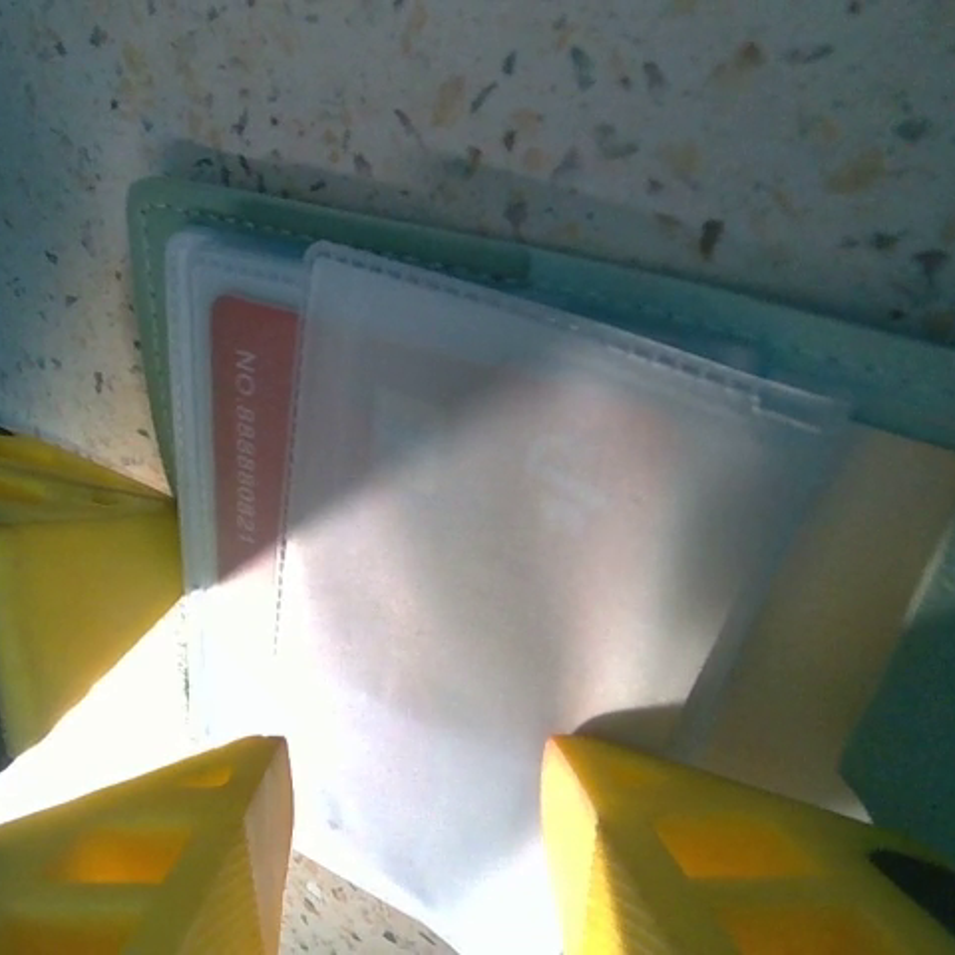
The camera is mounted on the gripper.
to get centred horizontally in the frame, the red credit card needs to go right.
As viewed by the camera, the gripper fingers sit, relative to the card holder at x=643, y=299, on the left.
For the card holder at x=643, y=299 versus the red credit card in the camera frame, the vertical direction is up.
